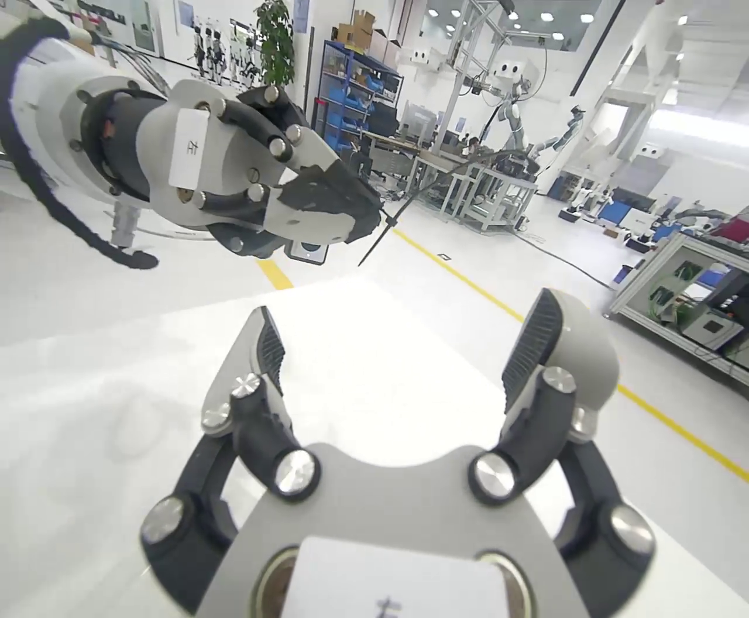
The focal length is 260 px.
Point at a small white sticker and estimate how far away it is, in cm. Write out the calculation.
Location: (191, 129)
Edges: (182, 188), (194, 109)
Apparent size = √((194 - 182)² + (188 - 109)²) = 80 px
Real size ≈ 3.9 cm
Depth = focal length · real size / apparent size = 260 · 3.9 / 80 = 12.7 cm
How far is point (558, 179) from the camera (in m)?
5.63
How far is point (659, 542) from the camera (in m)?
0.31
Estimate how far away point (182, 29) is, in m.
4.17
